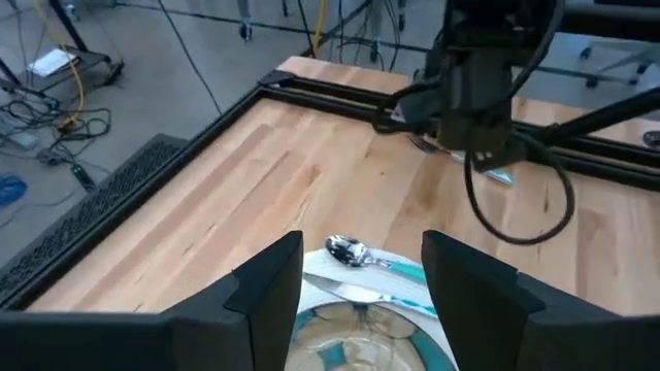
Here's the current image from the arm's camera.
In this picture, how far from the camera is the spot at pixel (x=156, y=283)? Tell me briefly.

The spot at pixel (x=156, y=283) lies at roughly 41.6 centimeters from the camera.

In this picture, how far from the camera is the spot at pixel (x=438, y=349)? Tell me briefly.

The spot at pixel (x=438, y=349) lies at roughly 31.9 centimeters from the camera.

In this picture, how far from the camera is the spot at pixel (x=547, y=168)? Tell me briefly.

The spot at pixel (x=547, y=168) lies at roughly 51.9 centimeters from the camera.

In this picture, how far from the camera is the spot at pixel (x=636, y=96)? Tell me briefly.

The spot at pixel (x=636, y=96) lies at roughly 41.3 centimeters from the camera.

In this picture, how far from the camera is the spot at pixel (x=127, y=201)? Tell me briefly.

The spot at pixel (x=127, y=201) lies at roughly 49.9 centimeters from the camera.

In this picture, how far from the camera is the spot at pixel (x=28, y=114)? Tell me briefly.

The spot at pixel (x=28, y=114) lies at roughly 220.9 centimeters from the camera.

